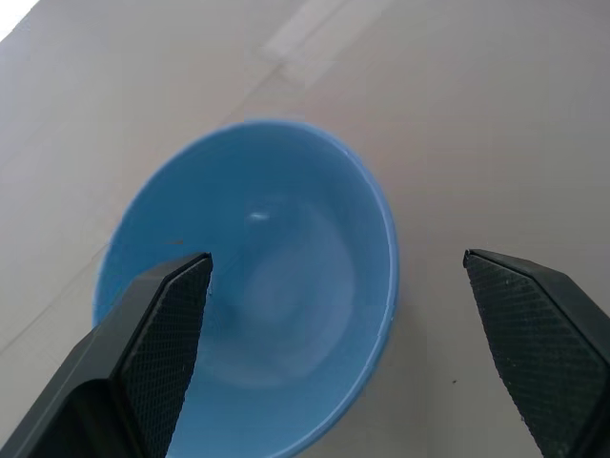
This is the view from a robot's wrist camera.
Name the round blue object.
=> A bowl
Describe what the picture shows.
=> An empty blue bowl sits on a pale, greyish surface, with the two dark, textured fingers of an open gripper reaching in from the bottom corners.
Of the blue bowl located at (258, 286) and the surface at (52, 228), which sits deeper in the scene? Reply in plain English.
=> The farther one is the surface at (52, 228).
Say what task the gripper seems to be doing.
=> Probably reaching for a bowl
